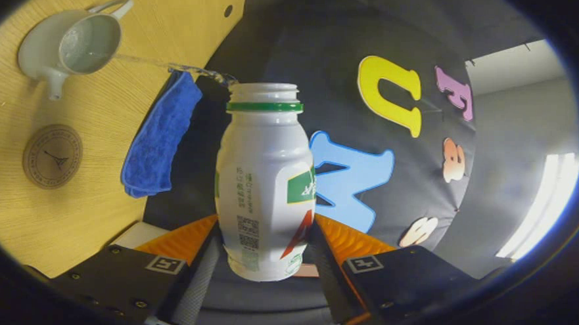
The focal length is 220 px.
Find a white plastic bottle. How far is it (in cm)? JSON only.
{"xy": [264, 159], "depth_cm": 9.8}
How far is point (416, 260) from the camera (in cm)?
6.4
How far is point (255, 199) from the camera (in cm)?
10.3
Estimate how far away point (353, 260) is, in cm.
7.6
